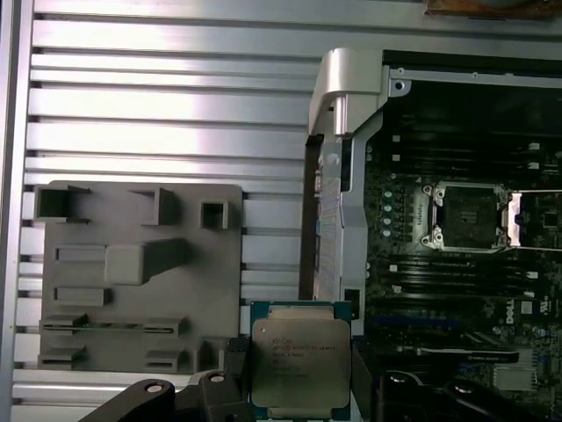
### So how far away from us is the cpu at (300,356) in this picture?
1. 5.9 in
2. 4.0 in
1. 5.9 in

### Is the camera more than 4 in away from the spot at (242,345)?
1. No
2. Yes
2. Yes

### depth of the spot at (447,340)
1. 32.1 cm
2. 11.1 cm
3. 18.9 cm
1. 32.1 cm

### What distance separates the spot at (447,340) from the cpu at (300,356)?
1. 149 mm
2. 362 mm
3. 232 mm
3. 232 mm

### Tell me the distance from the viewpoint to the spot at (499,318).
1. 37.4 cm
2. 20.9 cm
1. 37.4 cm

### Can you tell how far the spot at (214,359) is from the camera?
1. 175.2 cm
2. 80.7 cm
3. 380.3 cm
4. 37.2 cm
4. 37.2 cm

